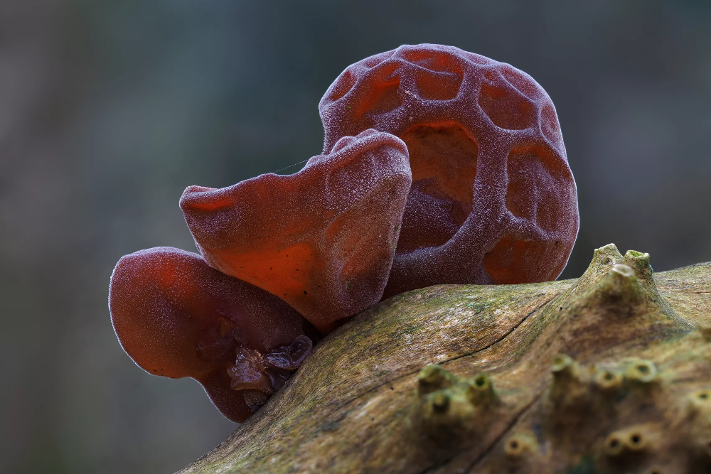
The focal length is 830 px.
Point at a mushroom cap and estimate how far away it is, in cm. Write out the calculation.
Position in the image: (466, 163)
Edges: (385, 52), (547, 278)
Apparent size = √((547 − 385)² + (278 − 52)²) = 278 px
Physical size ≈ 3.8 cm
Distance = focal length × physical size / apparent size = 830 × 3.8 / 278 = 11.3 cm
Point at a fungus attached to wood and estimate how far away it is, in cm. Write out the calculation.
Position in the image: (205, 328)
Edges: (111, 277), (289, 372)
Apparent size = √((289 − 111)² + (372 − 277)²) = 202 px
Physical size ≈ 2.7 cm
Distance = focal length × physical size / apparent size = 830 × 2.7 / 202 = 11.1 cm
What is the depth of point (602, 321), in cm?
8.2
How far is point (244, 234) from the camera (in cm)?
9.7
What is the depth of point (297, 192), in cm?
9.5
